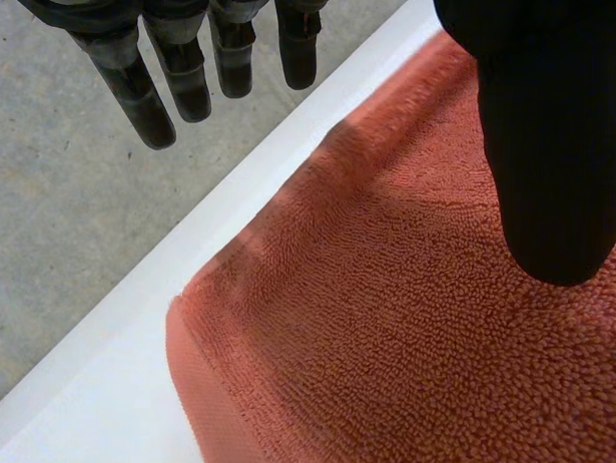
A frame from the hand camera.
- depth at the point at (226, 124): 52 centimeters.
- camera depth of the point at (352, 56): 57 centimeters.
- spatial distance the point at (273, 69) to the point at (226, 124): 10 centimeters.
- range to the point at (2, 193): 43 centimeters.
